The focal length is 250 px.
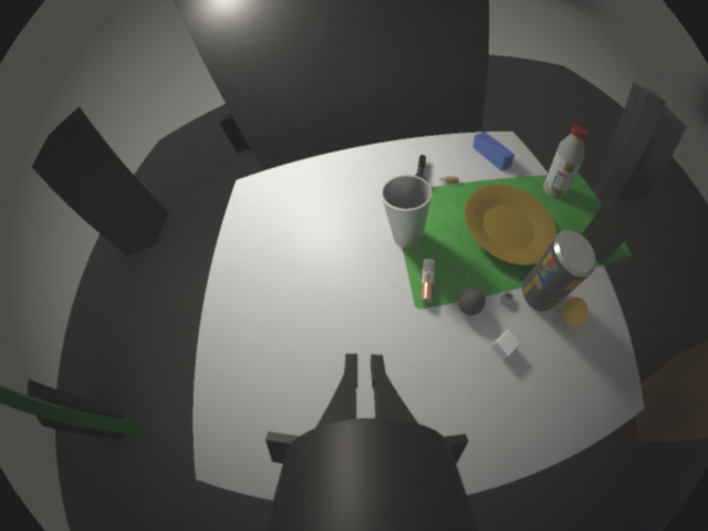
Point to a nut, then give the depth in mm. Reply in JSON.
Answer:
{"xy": [509, 295], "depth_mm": 328}

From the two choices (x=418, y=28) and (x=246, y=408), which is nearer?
(x=246, y=408)

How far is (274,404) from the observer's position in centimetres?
32.1

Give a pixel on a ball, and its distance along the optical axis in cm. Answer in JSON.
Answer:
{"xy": [471, 301], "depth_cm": 30.5}

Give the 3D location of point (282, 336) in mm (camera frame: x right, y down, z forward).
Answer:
(-111, 111, 374)

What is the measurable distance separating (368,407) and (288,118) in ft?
2.53

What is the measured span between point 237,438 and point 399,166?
1.961 ft

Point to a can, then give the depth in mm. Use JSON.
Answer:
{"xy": [559, 271], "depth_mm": 229}

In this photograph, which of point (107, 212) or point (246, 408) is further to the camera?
point (107, 212)

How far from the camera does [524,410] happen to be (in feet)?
0.81

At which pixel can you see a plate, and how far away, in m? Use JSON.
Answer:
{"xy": [509, 224], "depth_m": 0.387}

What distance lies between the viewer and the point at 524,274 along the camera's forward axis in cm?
34.1

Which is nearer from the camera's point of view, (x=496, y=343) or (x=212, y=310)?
(x=496, y=343)

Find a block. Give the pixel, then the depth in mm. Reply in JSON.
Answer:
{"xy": [506, 344], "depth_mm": 277}

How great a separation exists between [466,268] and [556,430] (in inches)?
11.50

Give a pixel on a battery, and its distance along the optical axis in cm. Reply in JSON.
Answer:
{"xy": [427, 281], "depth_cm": 35.3}

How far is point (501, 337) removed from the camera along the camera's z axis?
0.927 ft

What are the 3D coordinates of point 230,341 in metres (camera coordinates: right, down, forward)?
(-0.211, 0.130, 0.386)

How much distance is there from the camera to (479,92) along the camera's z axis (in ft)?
1.97

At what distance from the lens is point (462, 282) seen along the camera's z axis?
36.0 centimetres

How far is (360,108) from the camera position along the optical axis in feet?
2.18

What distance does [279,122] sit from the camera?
676 mm

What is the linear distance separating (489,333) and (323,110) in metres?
0.72
